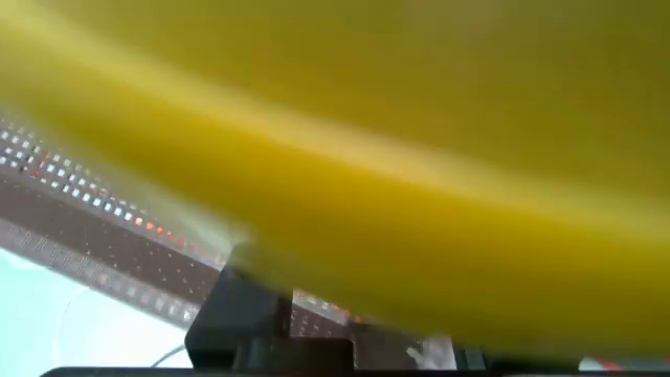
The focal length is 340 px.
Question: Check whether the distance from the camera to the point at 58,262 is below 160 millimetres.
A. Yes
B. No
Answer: B

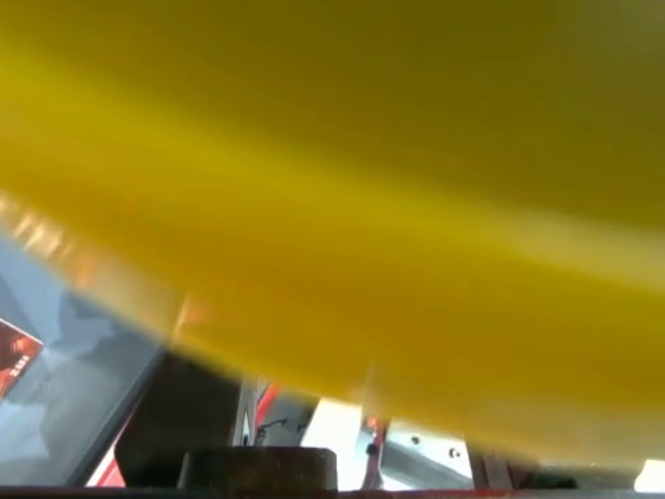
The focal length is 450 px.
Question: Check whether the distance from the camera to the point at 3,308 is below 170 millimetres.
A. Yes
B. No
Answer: B

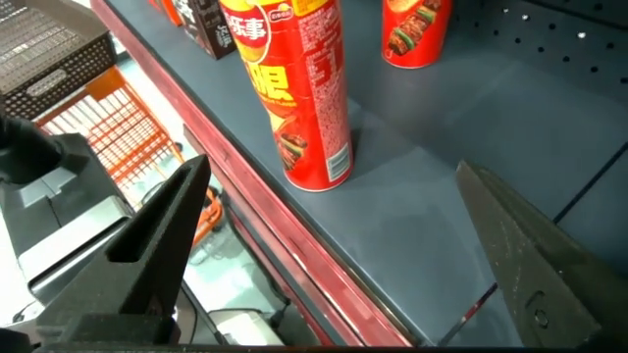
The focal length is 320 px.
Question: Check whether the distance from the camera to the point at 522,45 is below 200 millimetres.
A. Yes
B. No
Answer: B

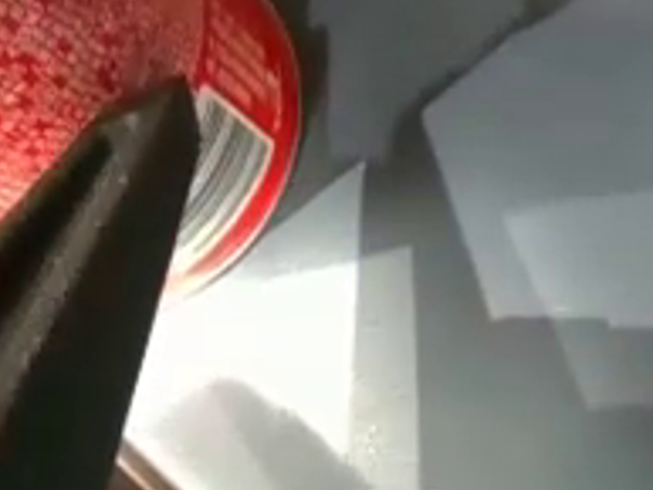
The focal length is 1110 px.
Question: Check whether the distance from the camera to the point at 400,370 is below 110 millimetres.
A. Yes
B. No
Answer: B

